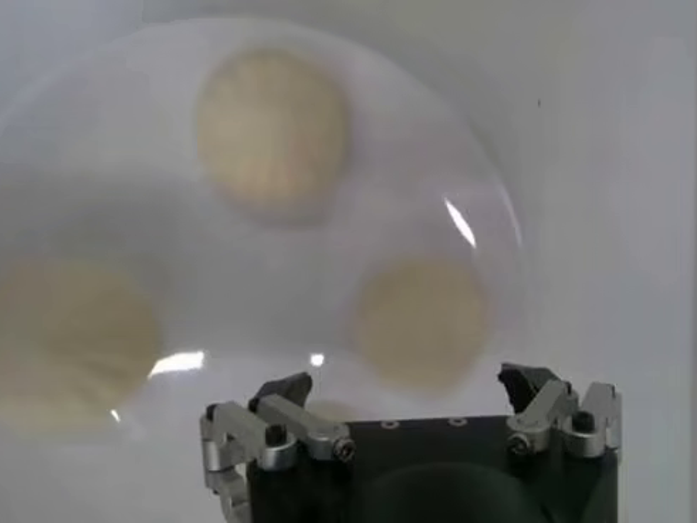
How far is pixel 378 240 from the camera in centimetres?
28.8

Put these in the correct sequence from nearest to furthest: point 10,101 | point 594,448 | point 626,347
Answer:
point 594,448
point 10,101
point 626,347

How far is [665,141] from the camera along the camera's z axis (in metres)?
0.357

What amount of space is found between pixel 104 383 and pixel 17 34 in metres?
0.180

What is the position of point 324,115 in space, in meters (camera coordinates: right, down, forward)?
(-0.014, -0.085, 0.277)

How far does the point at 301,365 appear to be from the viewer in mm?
276

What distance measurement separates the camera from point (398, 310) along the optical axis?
0.290m

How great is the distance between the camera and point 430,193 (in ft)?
0.968

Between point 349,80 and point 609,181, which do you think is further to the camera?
point 609,181

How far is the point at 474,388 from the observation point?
0.982ft

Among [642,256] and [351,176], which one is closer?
[351,176]

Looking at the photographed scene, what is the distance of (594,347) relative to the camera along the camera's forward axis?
1.091ft

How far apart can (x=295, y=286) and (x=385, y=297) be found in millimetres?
55

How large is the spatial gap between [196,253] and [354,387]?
0.120 metres

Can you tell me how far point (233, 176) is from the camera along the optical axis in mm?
267

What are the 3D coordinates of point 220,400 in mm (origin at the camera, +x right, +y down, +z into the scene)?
(-71, 77, 264)

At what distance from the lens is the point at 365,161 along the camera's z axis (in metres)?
0.285

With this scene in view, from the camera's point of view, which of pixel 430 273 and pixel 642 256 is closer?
pixel 430 273

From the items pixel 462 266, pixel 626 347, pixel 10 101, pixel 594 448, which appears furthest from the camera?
pixel 626 347

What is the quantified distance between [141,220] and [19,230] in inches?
2.10

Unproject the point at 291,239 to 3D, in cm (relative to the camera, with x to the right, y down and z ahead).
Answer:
(-3.2, -1.3, 27.6)

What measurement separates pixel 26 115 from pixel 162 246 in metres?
0.087

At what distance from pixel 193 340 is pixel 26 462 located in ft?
0.314
